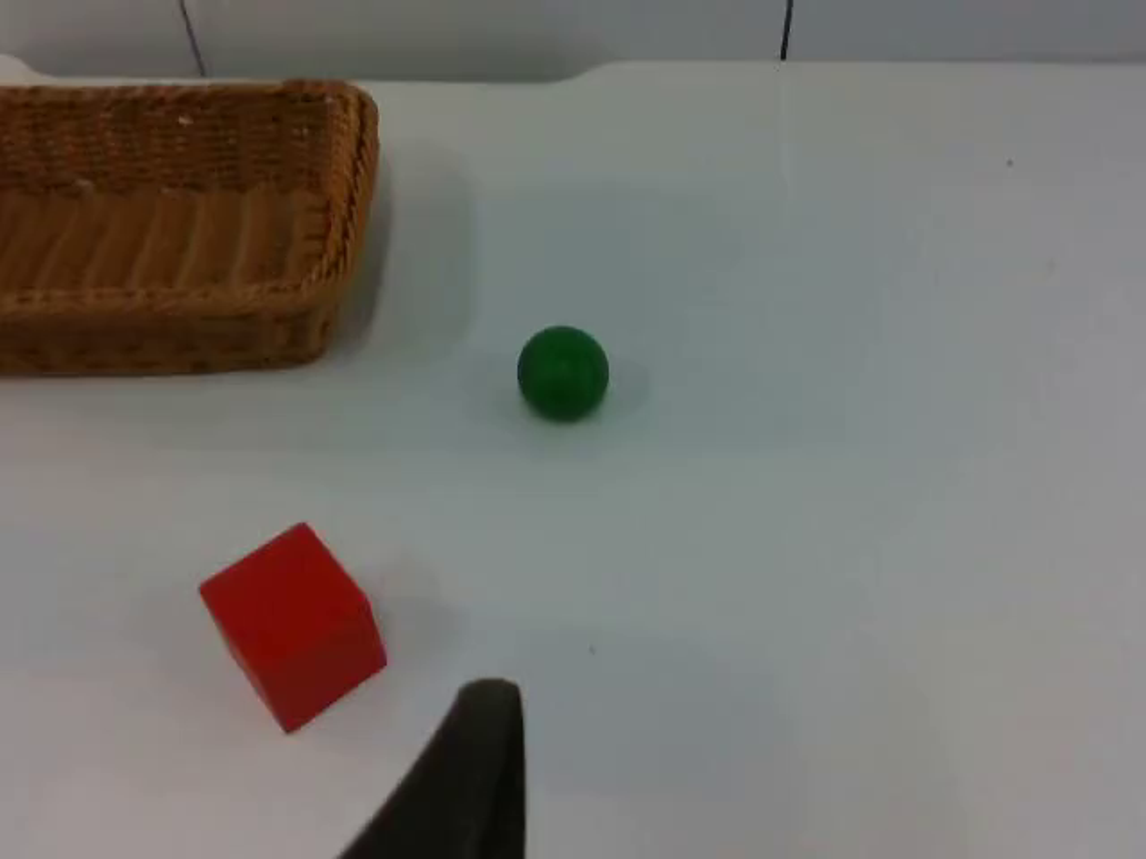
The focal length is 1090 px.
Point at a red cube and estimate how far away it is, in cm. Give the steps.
Position in the image: (292, 621)
Edge pixels: (251, 553), (345, 693)
Size in the image = sqrt((345 - 251)^2 + (693 - 553)^2) = 169 px
Physical size ≈ 6.6 cm
Depth = focal length * physical size / size in the image = 1090 * 6.6 / 169 = 42.6 cm
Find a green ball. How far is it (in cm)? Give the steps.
Position in the image: (561, 371)
Edge pixels: (564, 326), (564, 421)
Size in the image = 421 - 326 = 95 px
Physical size ≈ 4.5 cm
Depth = focal length * physical size / size in the image = 1090 * 4.5 / 95 = 51.6 cm
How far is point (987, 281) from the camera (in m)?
0.588
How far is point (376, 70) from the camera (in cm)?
74.7
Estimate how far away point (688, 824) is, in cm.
40.2
